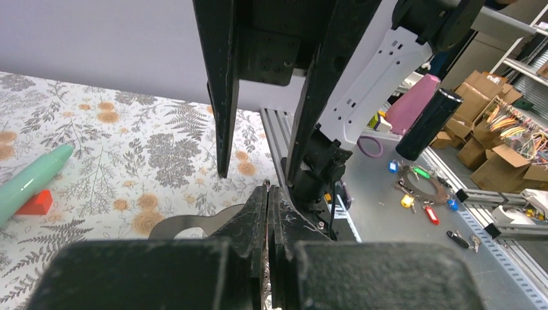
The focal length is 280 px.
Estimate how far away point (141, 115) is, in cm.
60.3
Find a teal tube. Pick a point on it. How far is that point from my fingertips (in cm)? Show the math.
Where the fingertips would meet: pixel (271, 193), depth: about 14.9 cm
Teal tube: pixel (31, 180), depth: about 37.8 cm
Ahead = object depth - fingertip depth = 37.8 - 14.9 = 22.9 cm
Right of the fingertips: about -33.4 cm
Down from the fingertips: about 1.2 cm
Total distance = sqrt(ahead^2 + right^2 + down^2) = sqrt(22.9^2 + (-33.4)^2 + 1.2^2) = 40.5 cm
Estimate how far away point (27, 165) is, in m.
0.430
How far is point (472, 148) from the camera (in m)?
2.945
